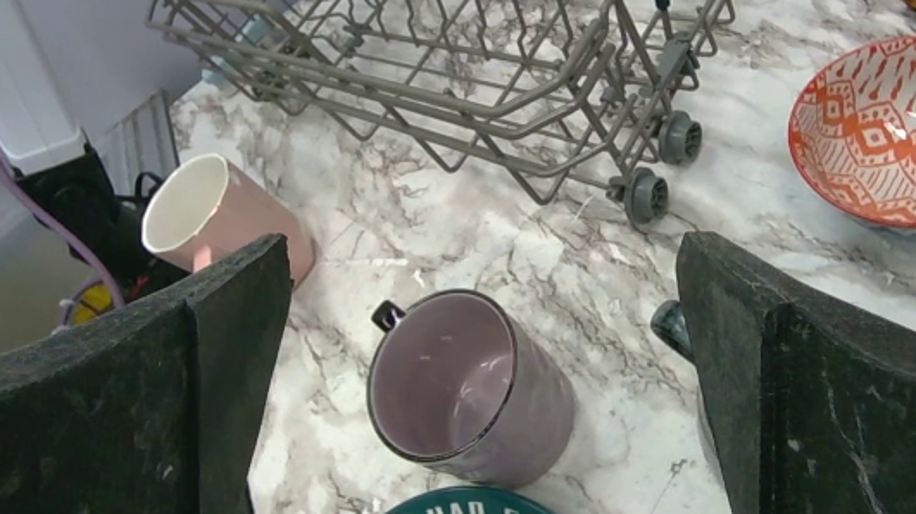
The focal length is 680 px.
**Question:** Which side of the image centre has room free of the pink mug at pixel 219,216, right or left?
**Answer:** Right.

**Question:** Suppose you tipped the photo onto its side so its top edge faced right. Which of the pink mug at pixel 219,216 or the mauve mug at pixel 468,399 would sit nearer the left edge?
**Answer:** The mauve mug.

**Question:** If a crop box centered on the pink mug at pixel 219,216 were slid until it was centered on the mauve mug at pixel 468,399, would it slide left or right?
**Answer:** Right.

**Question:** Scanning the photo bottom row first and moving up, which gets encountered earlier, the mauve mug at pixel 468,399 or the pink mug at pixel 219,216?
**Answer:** The mauve mug.

